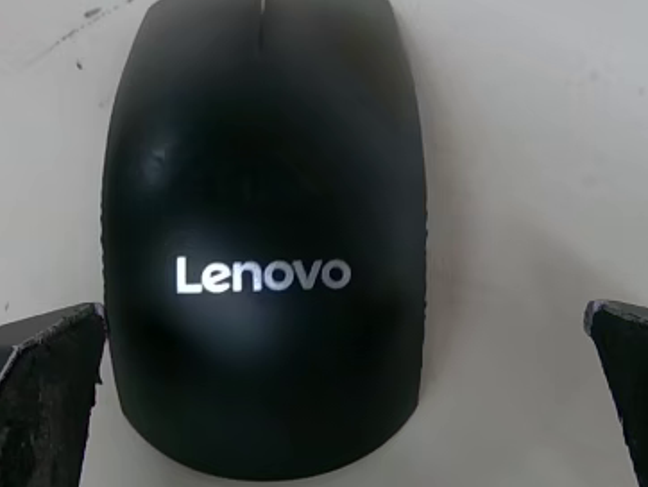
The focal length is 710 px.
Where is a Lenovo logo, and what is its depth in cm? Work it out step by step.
Position in the image: (276, 276)
Edges: (176, 274), (349, 274)
Size in the image = 349 - 176 = 173 px
True size ≈ 2.8 cm
Depth = focal length × true size / size in the image = 710 × 2.8 / 173 = 11.5 cm
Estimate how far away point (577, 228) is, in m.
0.140
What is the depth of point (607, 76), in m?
0.160
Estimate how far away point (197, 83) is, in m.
0.127
